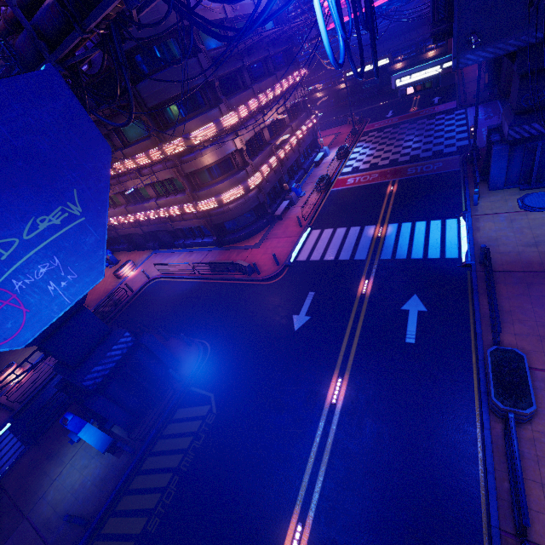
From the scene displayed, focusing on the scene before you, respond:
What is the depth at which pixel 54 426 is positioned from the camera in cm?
1573

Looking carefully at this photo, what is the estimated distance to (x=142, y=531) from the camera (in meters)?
10.2

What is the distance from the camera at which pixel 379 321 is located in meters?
13.4

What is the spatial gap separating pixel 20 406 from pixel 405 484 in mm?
23260

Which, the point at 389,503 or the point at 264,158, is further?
the point at 264,158

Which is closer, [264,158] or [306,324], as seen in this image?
[306,324]

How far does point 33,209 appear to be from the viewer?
841cm

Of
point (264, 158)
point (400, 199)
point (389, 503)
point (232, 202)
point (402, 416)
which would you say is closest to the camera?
point (389, 503)

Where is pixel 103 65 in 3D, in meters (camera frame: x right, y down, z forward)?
(-6.79, -8.30, 10.95)

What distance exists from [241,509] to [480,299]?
12818 mm

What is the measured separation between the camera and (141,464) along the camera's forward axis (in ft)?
40.1

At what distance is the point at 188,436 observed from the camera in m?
12.4

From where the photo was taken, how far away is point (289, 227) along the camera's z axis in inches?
924

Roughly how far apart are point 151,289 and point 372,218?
19621 millimetres

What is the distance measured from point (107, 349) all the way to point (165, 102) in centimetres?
1627

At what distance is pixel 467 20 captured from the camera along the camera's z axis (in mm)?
12938

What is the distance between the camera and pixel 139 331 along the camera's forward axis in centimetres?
1983

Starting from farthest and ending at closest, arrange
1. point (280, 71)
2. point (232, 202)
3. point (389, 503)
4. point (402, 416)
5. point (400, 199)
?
point (280, 71)
point (232, 202)
point (400, 199)
point (402, 416)
point (389, 503)

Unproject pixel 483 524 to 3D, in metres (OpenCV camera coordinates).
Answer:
(5.70, 6.80, 7.37)

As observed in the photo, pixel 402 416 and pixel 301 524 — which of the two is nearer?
pixel 301 524

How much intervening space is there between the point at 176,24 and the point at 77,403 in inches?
645

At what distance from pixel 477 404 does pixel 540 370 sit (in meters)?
2.42

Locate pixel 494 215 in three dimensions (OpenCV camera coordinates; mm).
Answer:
(12752, -3255, 15664)
